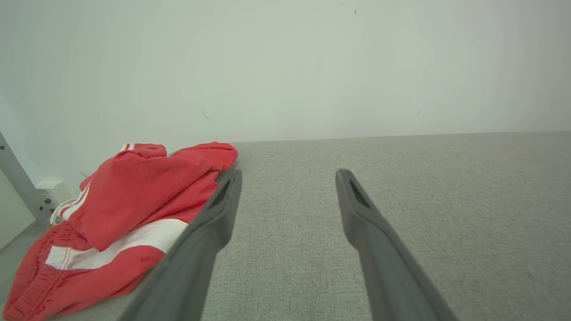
* **shallower of point [401, 95] and point [325, 240]:** point [325, 240]
* **point [223, 148] depth estimate:** 365 millimeters
* **point [65, 282] distance from lens:** 190 millimeters
* **depth of point [506, 15]:** 486 millimeters
